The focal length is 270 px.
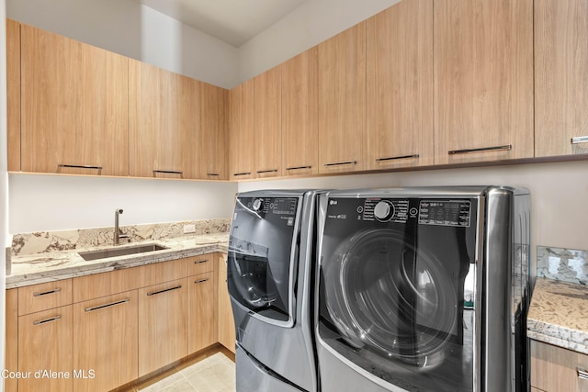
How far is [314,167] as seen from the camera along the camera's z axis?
1.92 meters

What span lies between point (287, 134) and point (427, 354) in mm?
1624

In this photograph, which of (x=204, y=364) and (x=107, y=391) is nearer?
(x=107, y=391)

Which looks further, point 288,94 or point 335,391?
point 288,94

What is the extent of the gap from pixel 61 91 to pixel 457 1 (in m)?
2.39

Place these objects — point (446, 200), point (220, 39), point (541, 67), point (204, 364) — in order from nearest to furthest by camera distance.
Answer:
point (446, 200) → point (541, 67) → point (204, 364) → point (220, 39)

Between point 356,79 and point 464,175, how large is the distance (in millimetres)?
847

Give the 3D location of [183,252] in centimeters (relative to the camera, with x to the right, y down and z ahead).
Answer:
(-86, 43, 210)

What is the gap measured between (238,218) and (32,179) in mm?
1581

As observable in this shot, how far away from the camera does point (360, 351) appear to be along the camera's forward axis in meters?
1.08

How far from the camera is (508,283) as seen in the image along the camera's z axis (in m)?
0.80

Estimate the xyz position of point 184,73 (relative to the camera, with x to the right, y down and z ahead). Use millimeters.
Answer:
(-1113, -1239, 2758)

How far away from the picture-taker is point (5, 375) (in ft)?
4.63

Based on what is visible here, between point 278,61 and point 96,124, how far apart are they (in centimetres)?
171

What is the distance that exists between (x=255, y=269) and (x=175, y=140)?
1455mm

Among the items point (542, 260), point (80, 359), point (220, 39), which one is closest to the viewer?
point (542, 260)

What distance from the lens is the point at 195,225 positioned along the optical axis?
112 inches

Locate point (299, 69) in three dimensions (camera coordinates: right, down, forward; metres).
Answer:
(0.04, -0.93, 2.00)

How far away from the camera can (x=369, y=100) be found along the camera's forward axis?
1.60 metres

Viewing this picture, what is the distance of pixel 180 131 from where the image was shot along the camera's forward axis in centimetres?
239

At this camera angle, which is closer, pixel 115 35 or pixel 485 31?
pixel 485 31

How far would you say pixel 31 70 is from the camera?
5.58 feet

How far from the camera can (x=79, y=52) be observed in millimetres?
1872
